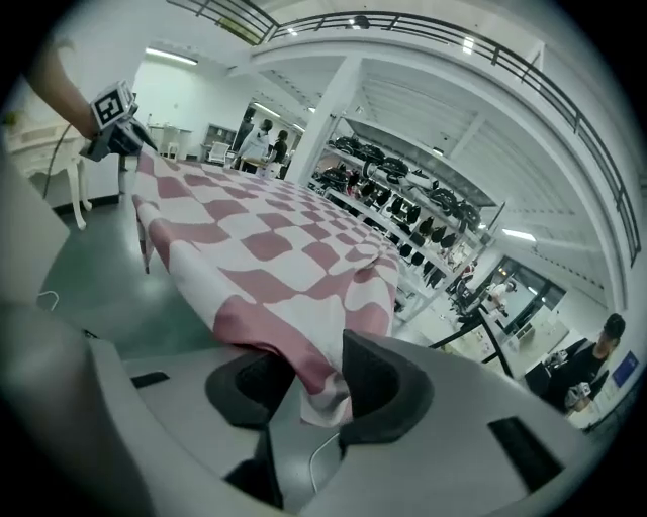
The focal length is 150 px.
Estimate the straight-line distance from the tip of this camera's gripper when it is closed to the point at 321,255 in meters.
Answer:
0.193

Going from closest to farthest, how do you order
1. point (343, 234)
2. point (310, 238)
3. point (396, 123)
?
point (310, 238) < point (343, 234) < point (396, 123)

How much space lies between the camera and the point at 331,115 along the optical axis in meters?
1.305

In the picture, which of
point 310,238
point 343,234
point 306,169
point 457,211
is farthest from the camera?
point 306,169

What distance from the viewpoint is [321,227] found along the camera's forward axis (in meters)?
0.428

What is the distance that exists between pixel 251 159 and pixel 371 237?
67.43 inches

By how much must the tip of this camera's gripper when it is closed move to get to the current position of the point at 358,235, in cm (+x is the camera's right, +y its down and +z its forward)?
(14.2, -12.3, 43.5)

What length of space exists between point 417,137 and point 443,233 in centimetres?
233.2

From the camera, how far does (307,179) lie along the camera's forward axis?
5.671 ft

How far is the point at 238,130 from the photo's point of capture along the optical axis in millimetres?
3352

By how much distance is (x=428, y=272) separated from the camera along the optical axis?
182.5cm

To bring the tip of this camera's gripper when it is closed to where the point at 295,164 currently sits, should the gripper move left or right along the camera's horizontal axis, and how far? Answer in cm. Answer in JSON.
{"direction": "left", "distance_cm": 28.5}

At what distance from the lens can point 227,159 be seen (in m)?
3.503

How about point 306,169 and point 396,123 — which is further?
point 396,123

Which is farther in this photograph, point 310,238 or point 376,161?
point 376,161

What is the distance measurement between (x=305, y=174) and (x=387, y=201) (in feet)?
3.623

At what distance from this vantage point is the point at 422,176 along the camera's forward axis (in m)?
1.196

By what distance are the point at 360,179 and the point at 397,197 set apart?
58.0cm

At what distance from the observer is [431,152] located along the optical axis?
106.1 centimetres

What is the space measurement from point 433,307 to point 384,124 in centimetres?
431.1

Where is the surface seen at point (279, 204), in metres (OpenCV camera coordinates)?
(-0.119, -0.146, 0.421)

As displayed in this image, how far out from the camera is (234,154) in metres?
3.576

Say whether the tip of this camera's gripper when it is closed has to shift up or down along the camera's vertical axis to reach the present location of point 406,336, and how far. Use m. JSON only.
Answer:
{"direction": "down", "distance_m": 0.833}

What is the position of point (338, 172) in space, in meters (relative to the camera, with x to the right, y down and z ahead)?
(0.203, -0.972, 1.661)

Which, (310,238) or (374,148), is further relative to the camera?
(374,148)

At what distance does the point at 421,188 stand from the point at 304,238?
1.406 meters

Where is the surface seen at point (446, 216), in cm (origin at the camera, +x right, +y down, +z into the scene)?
(109.6, -33.7, 110.0)
